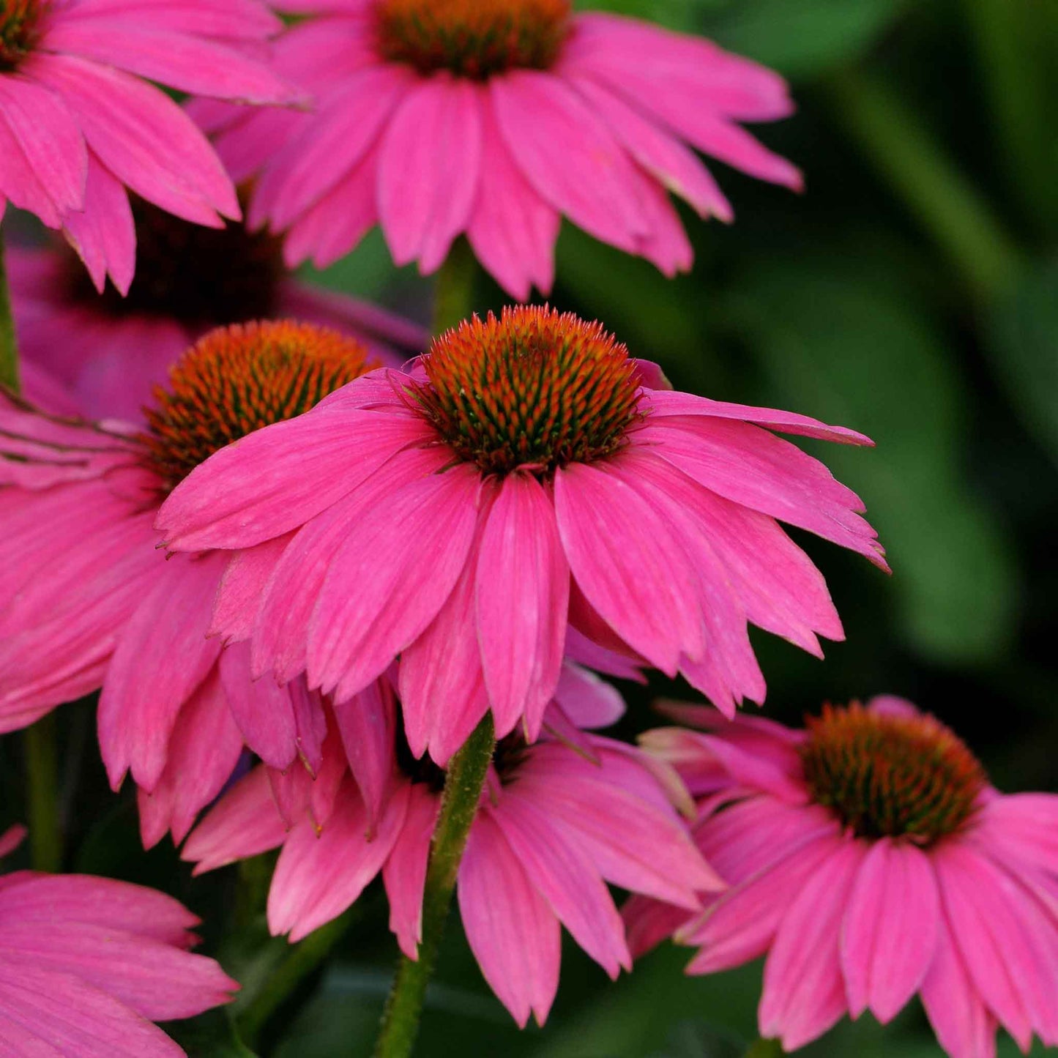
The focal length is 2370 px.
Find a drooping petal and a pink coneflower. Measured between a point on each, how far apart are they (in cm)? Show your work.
Drooping petal: at (520, 604), depth ≈ 27.9 cm
Pink coneflower: at (518, 525), depth ≈ 28.9 cm
Offset across the image ≈ 0.9 cm
Depth offset = 28.9 - 27.9 = 1.0 cm
Distance = sqrt(offset across the image^2 + depth offset^2) = sqrt(0.9^2 + 1.0^2) = 1.3 cm
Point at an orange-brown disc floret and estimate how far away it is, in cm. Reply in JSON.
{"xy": [244, 389], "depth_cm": 34.6}
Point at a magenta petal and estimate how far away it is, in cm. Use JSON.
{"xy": [282, 477], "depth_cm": 29.3}
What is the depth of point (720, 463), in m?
0.30
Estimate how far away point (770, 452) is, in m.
0.31
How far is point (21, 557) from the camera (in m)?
0.34
